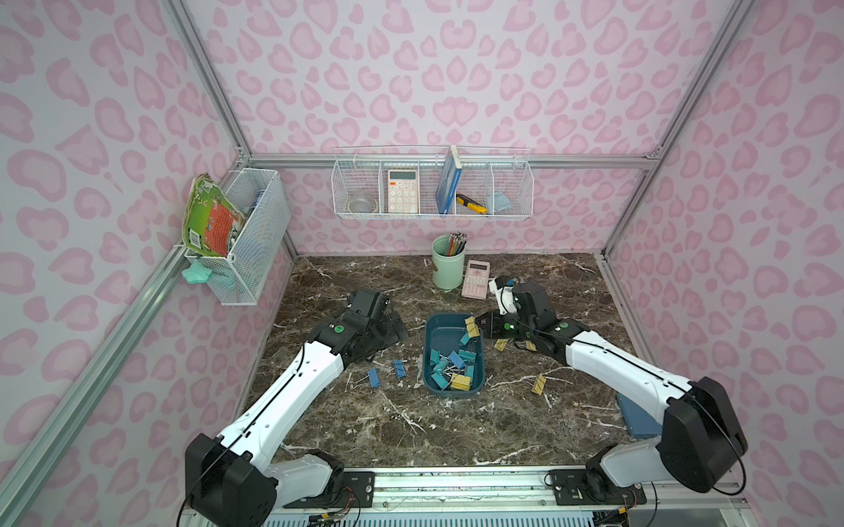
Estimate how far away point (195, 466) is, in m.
0.40
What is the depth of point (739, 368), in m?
0.76
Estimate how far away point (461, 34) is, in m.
0.76
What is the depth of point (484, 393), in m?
0.89
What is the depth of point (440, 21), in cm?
74.4
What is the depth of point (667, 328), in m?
0.98
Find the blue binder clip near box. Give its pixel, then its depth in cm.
(398, 365), 94.0 cm
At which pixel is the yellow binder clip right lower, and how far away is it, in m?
(539, 385), 0.892 m
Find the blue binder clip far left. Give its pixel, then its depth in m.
(374, 373), 0.921 m
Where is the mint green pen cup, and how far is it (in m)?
(449, 273), 1.114 m
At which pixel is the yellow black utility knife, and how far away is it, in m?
(463, 199), 0.998 m
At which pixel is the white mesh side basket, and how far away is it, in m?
(239, 277), 0.742 m
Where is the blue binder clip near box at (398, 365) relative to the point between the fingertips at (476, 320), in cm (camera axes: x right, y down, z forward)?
-21.0, 13.8, 9.4
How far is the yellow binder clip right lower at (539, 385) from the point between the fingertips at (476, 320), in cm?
25.7
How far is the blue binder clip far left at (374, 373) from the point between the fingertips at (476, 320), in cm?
32.5
